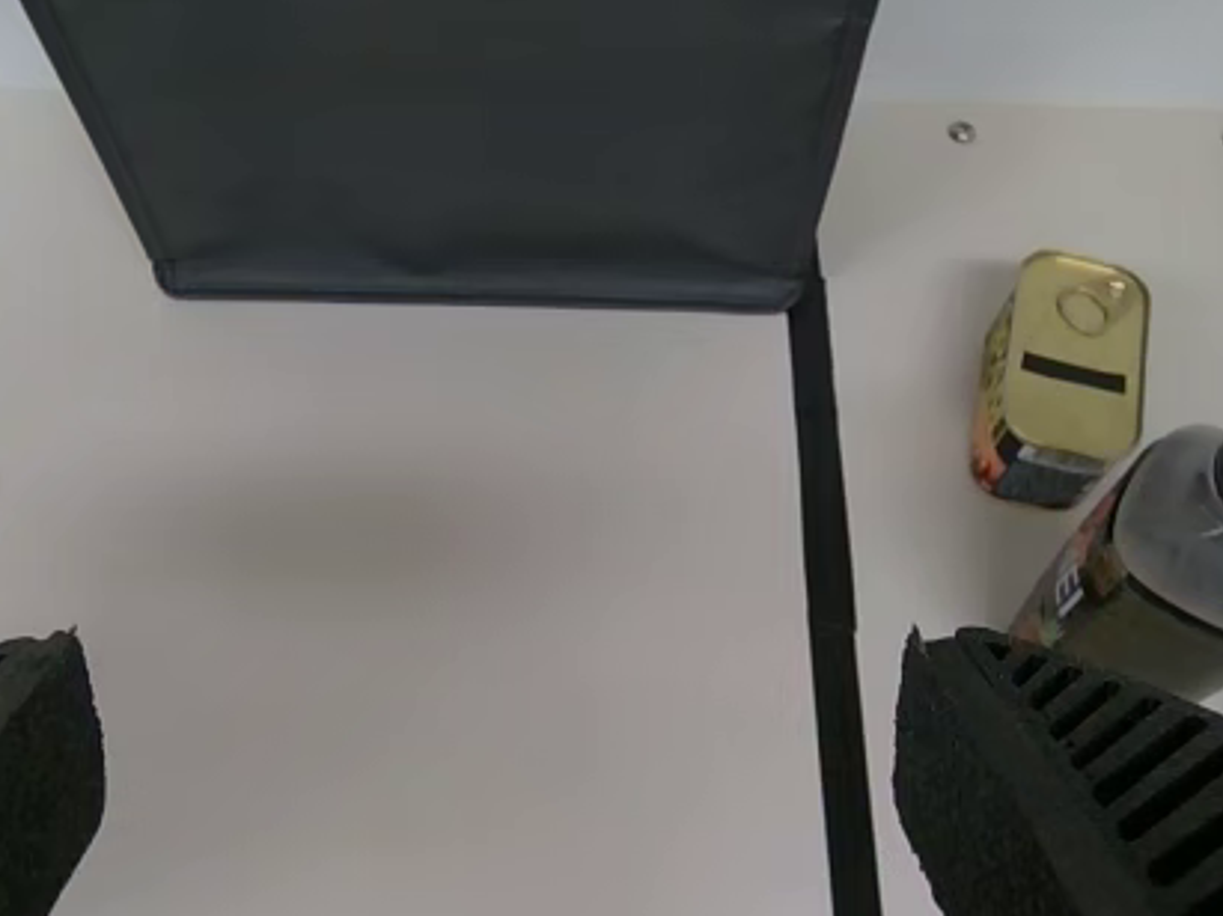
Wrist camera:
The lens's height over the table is 43.6 cm.
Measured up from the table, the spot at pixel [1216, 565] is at 13.2 cm.
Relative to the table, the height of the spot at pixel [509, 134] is 9.6 cm.
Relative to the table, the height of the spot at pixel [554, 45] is 13.7 cm.
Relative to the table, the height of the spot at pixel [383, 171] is 7.5 cm.
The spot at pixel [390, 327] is 0.0 cm above the table.
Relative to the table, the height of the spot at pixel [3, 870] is 34.1 cm.
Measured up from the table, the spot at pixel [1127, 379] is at 4.6 cm.
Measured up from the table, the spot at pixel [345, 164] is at 8.0 cm.
